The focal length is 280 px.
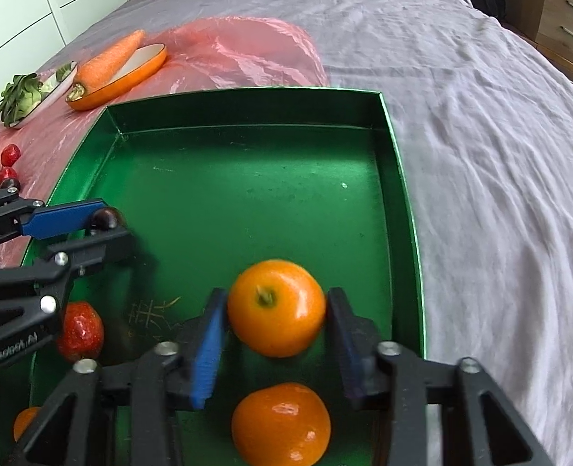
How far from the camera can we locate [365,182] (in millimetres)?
169

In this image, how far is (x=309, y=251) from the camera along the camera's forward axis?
0.15m

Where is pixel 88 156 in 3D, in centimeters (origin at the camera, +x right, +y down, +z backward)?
(-15.3, -5.8, -17.4)

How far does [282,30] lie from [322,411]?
32.1 centimetres

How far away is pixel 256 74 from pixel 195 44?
16.2 centimetres

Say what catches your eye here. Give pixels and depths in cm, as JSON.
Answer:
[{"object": "red strawberry", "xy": [79, 331], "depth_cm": 10.6}, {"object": "orange", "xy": [276, 308], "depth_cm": 9.7}]

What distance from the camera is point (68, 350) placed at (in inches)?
4.03

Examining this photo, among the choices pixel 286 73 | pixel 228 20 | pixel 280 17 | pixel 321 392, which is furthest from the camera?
pixel 280 17

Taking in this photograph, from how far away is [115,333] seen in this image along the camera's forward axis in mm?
128

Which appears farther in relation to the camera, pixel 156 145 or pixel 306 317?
pixel 156 145

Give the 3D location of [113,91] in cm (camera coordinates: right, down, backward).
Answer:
(-21.5, -17.6, -27.3)

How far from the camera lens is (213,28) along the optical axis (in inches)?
11.21

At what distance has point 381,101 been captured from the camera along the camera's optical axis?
16.4 cm

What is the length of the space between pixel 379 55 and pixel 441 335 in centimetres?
29.9

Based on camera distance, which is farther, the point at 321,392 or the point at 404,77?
the point at 404,77

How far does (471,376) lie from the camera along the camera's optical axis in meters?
0.06

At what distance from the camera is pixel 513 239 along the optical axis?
5.22 inches

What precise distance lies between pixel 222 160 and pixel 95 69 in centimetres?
29.9
